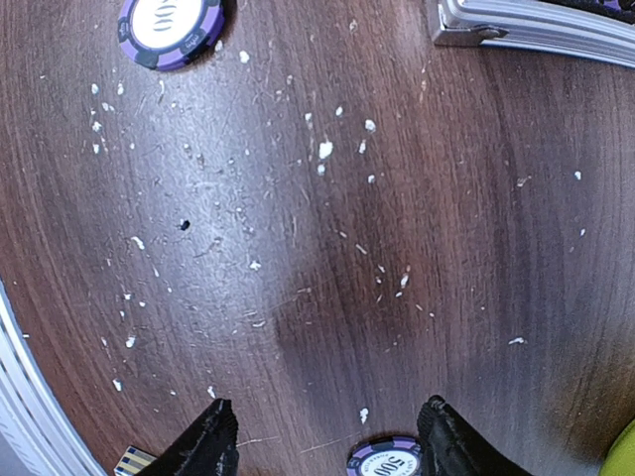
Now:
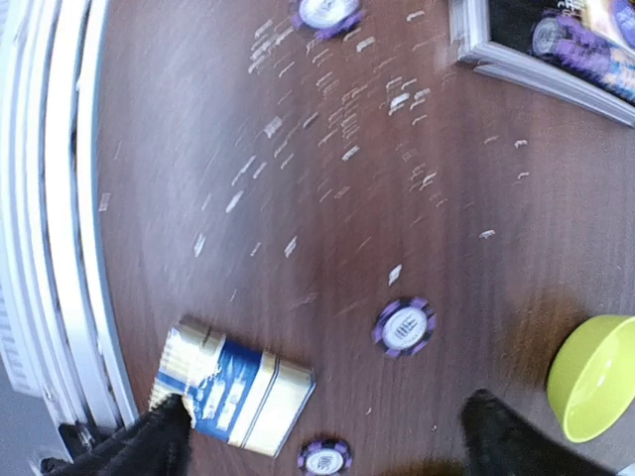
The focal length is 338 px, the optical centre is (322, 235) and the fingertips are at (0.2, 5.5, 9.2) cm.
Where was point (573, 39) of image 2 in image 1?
out of view
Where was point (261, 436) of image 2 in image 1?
out of view
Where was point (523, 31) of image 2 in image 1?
out of view
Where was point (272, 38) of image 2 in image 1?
[112, 85]
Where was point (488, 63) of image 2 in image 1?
[499, 34]
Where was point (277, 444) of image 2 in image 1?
out of view
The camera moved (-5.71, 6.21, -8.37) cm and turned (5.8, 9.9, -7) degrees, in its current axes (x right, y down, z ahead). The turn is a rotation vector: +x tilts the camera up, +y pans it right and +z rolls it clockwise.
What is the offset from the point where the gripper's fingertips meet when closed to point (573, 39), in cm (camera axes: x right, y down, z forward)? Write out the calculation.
Match in image 1: out of view, so can't triangulate
Depth ≈ 14.4 cm
Right of the camera ≈ 15.7 cm
Down from the camera ≈ -12.3 cm
Offset = (right, down, depth) - fingertips = (15.7, -12.3, 14.4) - (0.2, 5.5, 9.2) = (15.5, -17.8, 5.2) cm
Would closing now pinch that exact spot? no
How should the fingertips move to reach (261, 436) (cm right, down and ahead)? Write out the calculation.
Match in image 1: out of view, so can't triangulate
Depth ≈ 18.7 cm
Right of the camera ≈ -3.9 cm
Down from the camera ≈ 12.9 cm
Offset = (right, down, depth) - fingertips = (-3.9, 12.9, 18.7) - (0.2, 5.5, 9.2) = (-4.1, 7.4, 9.5) cm
Would closing now pinch that exact spot? no
